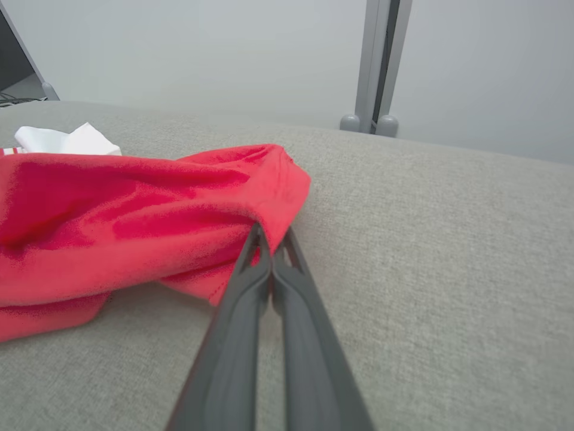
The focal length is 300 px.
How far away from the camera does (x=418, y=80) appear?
498 mm

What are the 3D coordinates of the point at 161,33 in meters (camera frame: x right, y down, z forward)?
(-0.267, -0.389, 0.596)

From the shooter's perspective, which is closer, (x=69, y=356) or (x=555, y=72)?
(x=69, y=356)

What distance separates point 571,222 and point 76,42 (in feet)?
3.27

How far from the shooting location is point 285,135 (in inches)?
12.01

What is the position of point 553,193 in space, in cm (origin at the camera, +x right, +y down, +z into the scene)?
(20.3, -1.7, 22.3)

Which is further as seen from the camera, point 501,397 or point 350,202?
point 350,202

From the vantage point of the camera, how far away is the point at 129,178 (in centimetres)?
16.8

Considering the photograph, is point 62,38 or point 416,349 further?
point 62,38

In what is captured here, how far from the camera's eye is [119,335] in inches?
5.86

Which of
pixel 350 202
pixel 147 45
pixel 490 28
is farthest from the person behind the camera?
pixel 147 45

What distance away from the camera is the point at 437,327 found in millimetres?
147

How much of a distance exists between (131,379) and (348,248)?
135 millimetres

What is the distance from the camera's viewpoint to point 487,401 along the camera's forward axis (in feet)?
0.41

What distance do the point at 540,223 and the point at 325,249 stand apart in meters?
0.15

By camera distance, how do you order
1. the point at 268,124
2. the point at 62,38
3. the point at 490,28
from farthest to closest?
the point at 62,38
the point at 490,28
the point at 268,124

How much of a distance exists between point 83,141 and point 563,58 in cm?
62.6

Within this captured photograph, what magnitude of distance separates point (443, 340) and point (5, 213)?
0.24m

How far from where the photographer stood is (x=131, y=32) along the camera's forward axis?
0.62 meters

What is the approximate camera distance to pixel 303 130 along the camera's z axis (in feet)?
1.05

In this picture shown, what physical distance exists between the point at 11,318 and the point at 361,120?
574 mm

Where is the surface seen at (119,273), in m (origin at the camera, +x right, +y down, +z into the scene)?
(-0.080, 0.027, 0.134)

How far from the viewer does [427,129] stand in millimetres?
547
